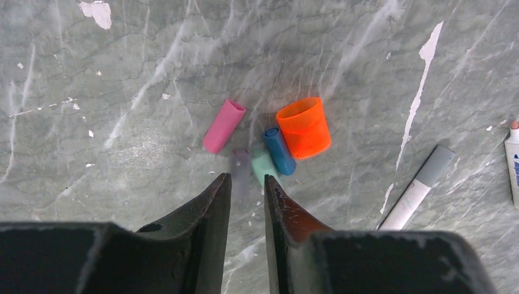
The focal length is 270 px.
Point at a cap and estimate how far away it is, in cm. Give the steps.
Pixel: (302, 119)
Edge pixels: (296, 102), (314, 155)
Size in the image = √((314 − 296)² + (155 − 102)²) = 56 px
Physical size ≈ 3.3 cm
Depth = focal length × physical size / size in the image = 270 × 3.3 / 56 = 15.9 cm
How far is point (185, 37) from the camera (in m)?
0.130
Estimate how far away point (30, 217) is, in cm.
16.2
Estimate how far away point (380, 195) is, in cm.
20.6
